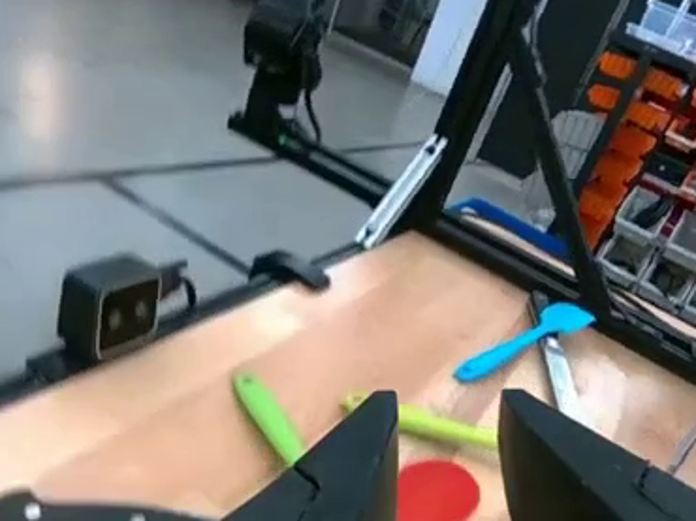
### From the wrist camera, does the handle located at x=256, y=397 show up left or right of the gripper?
From what I can see, left.

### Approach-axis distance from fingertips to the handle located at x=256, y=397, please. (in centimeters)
Looks like 21.1 cm.

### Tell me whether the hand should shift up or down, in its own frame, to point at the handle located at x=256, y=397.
Shift down.

